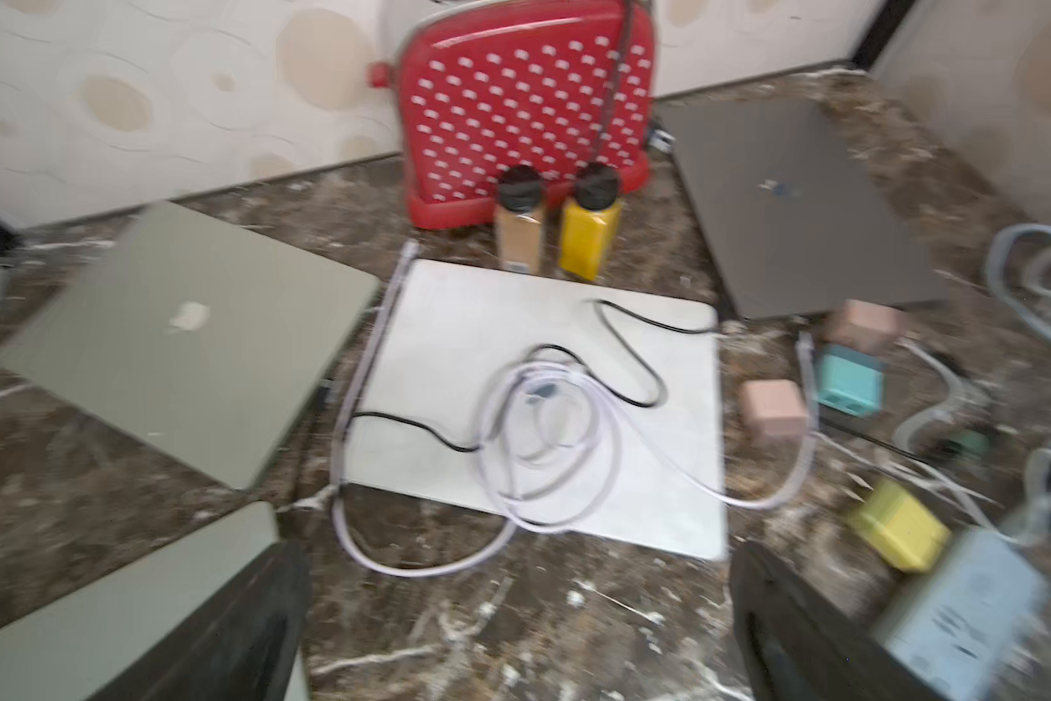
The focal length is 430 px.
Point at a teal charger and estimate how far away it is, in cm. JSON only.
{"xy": [850, 372], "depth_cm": 36.9}
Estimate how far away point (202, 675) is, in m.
0.066
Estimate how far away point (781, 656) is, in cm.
7.9
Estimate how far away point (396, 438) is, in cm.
36.8
